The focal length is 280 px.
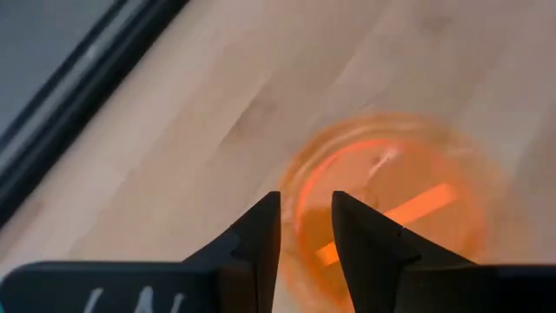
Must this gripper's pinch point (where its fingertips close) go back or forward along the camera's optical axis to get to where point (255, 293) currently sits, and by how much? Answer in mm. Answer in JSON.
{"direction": "back", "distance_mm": 51}

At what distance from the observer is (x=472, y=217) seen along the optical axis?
0.189 metres

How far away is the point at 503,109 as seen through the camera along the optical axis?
0.203 metres

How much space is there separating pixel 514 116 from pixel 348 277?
0.197 m

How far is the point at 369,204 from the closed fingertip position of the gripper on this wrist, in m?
0.106

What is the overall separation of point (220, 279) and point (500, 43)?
27.3 centimetres

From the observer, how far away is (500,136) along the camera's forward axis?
0.199 metres

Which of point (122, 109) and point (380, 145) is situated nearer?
point (380, 145)

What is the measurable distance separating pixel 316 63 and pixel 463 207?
0.152 meters

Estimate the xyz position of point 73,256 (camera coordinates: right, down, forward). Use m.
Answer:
(-0.162, 0.075, 0.218)

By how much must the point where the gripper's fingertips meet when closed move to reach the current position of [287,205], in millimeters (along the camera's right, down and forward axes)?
(-5, 15, 97)

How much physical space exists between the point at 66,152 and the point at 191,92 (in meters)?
0.119

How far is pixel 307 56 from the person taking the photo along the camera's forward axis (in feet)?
0.764

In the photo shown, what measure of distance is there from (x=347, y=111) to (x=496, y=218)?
0.407 feet

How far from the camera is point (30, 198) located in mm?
233

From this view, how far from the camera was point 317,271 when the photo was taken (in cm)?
19.4

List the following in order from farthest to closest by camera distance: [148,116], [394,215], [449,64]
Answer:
[148,116] → [449,64] → [394,215]

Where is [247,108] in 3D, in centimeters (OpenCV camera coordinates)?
(-2.7, -4.2, 22.9)

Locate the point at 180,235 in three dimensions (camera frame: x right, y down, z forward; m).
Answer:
(-0.075, 0.057, 0.212)

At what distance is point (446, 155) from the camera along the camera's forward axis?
0.200 m

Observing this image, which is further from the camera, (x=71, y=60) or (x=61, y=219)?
(x=71, y=60)

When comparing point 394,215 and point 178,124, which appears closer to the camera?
point 394,215

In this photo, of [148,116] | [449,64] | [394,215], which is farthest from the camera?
[148,116]

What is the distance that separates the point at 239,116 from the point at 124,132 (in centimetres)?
10.0

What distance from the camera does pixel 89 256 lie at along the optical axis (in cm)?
21.6

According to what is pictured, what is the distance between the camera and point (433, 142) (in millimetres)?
204

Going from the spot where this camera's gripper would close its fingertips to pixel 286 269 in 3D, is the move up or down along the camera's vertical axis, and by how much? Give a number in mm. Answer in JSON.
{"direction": "down", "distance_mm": 57}
